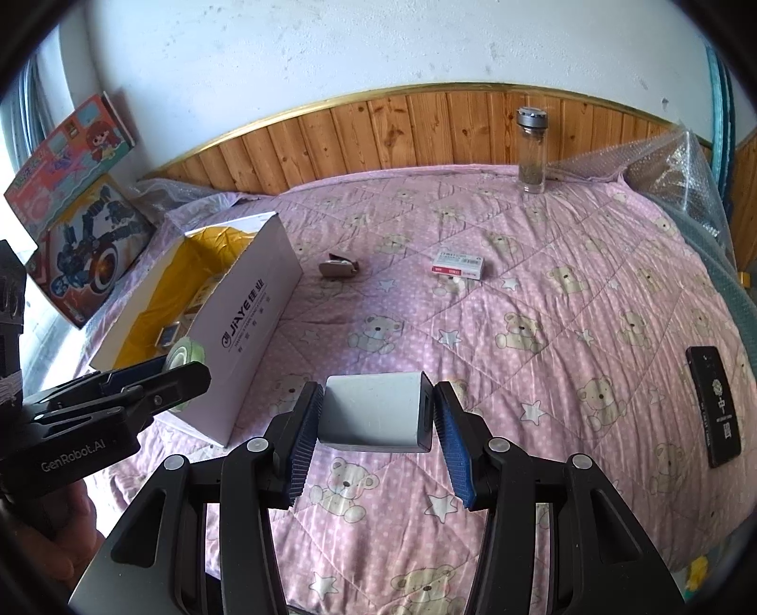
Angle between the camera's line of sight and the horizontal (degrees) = 46
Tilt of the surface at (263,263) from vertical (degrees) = 1
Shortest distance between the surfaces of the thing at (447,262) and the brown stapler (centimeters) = 11.0
